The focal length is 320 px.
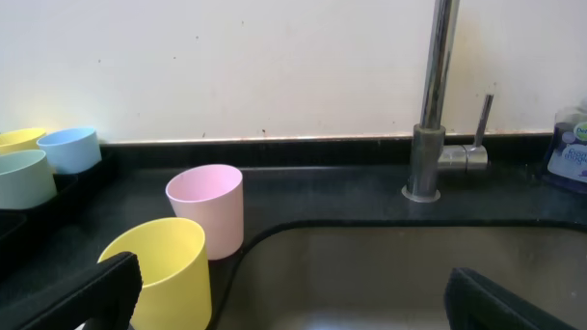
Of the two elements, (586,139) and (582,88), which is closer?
(586,139)

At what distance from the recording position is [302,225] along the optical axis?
396 mm

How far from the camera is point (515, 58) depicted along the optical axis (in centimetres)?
45.5

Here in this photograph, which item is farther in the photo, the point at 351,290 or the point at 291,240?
the point at 351,290

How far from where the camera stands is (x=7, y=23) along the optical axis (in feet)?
1.538

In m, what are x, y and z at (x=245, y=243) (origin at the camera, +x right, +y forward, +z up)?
(-0.055, 0.363, -0.090)

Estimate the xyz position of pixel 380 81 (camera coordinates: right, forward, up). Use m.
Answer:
(0.130, 0.472, 0.125)

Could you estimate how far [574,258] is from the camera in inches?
14.54

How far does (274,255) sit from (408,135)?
0.916 feet

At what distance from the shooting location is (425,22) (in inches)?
17.15

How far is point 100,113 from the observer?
520 mm

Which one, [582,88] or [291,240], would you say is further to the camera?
[582,88]

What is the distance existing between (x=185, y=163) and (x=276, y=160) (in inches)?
6.09

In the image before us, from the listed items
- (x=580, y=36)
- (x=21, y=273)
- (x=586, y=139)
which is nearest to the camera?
(x=21, y=273)

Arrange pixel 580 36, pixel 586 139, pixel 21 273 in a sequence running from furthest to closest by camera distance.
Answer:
1. pixel 580 36
2. pixel 586 139
3. pixel 21 273

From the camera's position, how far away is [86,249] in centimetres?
37.6

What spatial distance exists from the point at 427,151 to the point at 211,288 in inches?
11.53

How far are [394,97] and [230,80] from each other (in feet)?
0.827

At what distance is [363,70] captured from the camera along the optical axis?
0.468 meters

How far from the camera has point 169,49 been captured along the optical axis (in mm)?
471

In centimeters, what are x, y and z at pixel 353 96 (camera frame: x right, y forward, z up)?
(9.2, 48.4, 10.5)

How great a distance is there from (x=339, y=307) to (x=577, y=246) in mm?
296

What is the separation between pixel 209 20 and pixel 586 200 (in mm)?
557
